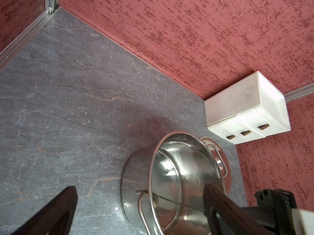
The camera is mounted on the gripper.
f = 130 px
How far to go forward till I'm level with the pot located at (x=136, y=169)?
The pot located at (x=136, y=169) is 7.4 inches ahead.
